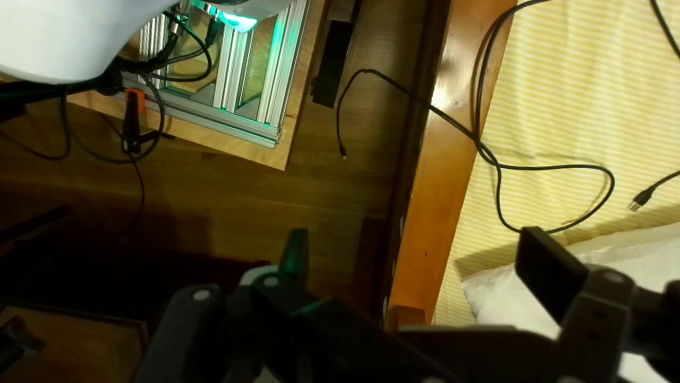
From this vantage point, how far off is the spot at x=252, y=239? about 169.0cm
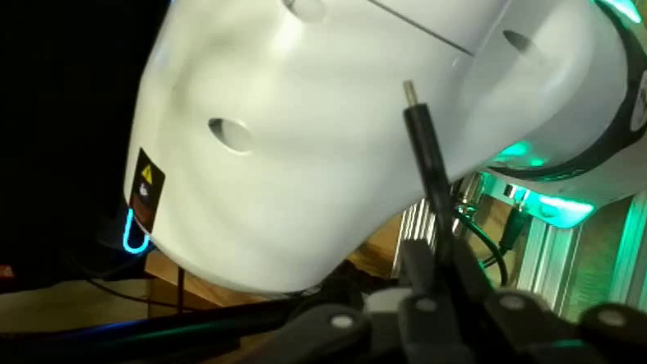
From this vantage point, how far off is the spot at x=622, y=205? about 48.1cm
